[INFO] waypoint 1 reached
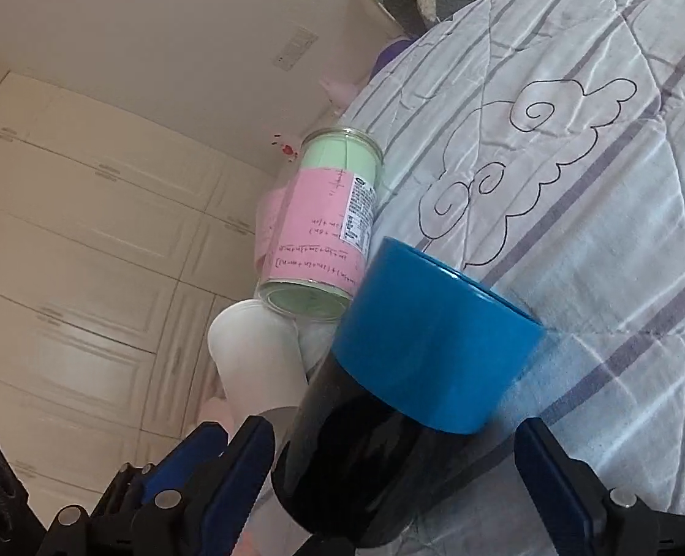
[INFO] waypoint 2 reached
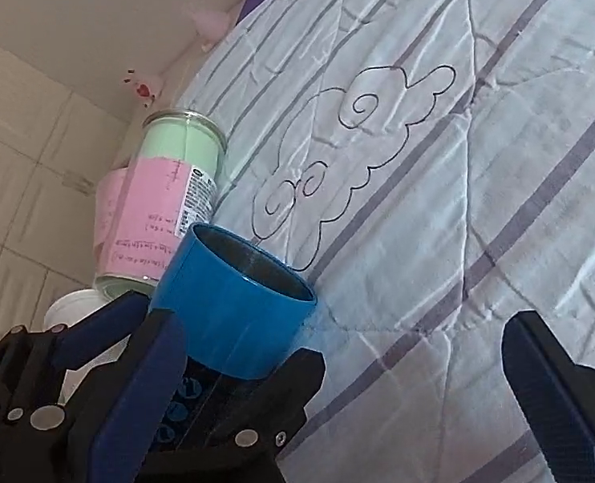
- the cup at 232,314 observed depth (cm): 18.8
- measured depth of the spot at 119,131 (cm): 216.3
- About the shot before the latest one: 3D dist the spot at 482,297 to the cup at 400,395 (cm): 3.7
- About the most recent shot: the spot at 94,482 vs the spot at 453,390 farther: spot at 453,390
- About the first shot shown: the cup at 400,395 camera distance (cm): 10.6
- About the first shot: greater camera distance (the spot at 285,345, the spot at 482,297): spot at 285,345
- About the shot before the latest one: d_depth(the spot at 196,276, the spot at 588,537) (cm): 184.7
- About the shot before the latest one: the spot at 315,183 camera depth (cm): 24.4
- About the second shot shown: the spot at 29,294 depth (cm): 178.4
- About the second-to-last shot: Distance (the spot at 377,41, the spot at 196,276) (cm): 140.8
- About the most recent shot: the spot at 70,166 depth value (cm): 198.5
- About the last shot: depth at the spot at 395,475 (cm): 14.6
